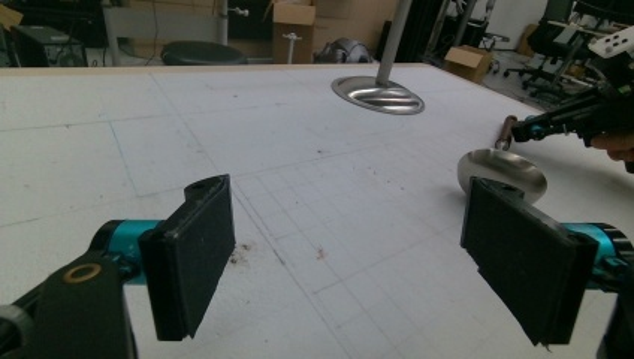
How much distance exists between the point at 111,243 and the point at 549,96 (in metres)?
3.959

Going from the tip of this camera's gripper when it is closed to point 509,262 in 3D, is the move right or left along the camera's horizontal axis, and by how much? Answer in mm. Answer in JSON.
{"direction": "right", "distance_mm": 38}

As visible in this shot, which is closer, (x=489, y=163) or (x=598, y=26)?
(x=489, y=163)

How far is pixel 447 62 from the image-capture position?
2.833 metres

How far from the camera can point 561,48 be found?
10.440 feet

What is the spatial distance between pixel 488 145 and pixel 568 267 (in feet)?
1.308

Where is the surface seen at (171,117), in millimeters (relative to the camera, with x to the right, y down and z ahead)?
(-152, -65, 337)

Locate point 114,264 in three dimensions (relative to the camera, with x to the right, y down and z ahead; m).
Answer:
(-0.040, 0.017, 0.063)

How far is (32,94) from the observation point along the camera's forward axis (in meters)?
0.326

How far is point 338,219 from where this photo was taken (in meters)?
0.249

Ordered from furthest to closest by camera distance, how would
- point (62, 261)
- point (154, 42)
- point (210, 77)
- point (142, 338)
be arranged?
point (154, 42) > point (210, 77) > point (62, 261) > point (142, 338)

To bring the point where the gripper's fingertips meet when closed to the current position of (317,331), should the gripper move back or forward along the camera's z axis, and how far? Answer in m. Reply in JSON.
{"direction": "forward", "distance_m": 0.058}

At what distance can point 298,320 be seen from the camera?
0.573 ft

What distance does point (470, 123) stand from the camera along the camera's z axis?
47.7cm

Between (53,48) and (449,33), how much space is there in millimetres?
3437

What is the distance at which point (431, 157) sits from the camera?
36.3cm

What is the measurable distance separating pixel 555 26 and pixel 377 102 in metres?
3.753

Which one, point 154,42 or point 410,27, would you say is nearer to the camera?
point 154,42

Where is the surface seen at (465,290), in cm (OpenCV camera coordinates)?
(9.7, 7.3, 21.1)

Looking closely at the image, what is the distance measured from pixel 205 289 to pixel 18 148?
0.276 meters

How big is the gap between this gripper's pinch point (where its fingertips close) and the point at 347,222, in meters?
0.137

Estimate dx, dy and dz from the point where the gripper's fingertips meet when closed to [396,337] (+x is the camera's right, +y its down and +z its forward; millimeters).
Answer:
(34, 79, 63)

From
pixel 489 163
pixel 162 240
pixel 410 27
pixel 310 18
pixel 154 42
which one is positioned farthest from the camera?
pixel 410 27

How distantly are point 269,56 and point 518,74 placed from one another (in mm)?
2833

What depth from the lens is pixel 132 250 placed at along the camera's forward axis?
0.074 meters

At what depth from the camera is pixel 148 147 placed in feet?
0.936

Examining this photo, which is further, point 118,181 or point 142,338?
point 118,181
